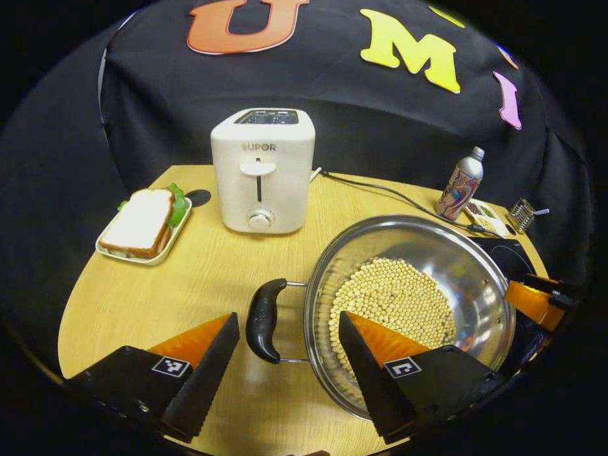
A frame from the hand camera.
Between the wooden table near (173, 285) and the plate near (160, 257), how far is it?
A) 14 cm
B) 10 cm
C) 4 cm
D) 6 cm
C
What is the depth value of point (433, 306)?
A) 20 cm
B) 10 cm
A
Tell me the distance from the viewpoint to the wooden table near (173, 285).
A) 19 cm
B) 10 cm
A
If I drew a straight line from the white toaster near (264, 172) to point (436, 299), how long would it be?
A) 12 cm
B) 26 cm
B
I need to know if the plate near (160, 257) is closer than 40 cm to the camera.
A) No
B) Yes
B
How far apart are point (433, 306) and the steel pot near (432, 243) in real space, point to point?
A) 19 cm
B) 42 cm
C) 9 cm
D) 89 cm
C
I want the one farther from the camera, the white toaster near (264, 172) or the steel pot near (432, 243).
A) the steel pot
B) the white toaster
A
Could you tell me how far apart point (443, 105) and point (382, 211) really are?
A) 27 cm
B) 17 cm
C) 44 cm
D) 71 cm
C
